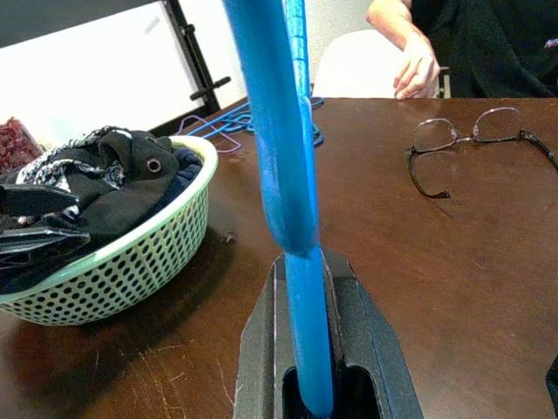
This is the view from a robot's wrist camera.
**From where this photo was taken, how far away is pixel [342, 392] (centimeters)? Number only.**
6.4

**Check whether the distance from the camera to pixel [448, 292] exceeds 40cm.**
nope

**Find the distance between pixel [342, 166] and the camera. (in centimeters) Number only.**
42.3

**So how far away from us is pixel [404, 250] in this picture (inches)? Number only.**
10.7

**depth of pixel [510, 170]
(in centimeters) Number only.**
31.5

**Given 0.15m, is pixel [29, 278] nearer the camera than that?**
nope

